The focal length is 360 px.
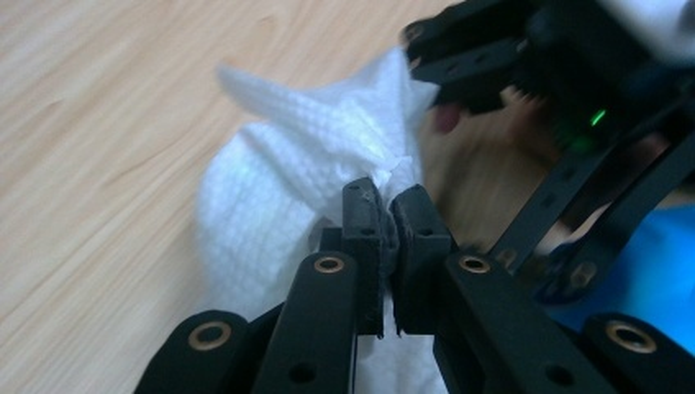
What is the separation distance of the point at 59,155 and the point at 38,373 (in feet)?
0.33

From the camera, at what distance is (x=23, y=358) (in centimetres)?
14.2

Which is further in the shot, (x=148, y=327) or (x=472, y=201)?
(x=472, y=201)

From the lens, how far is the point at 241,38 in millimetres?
219

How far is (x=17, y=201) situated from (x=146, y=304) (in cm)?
8.5

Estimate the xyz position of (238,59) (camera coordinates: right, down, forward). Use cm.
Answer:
(-6.5, -8.2, 21.2)

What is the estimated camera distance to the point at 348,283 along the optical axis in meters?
0.07

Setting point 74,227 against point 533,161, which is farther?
point 533,161

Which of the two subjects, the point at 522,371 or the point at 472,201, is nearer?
the point at 522,371

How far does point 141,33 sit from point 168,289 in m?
0.16

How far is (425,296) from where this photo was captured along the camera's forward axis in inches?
3.06

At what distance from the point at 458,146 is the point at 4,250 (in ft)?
0.73

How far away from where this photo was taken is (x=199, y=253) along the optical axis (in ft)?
0.54

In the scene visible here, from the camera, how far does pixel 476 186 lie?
0.614 ft

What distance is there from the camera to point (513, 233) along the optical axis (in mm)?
116

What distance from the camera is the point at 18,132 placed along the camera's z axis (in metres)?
0.18

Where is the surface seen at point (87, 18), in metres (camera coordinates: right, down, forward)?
(-0.160, -0.110, 0.218)

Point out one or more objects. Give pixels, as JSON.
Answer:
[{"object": "white wipe", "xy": [304, 164]}]
